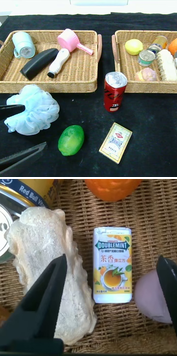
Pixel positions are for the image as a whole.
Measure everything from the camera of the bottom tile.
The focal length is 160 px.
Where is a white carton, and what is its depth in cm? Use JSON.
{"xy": [112, 263], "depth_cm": 16.4}
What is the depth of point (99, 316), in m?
0.206
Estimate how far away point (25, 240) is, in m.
0.136
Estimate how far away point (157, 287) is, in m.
0.168
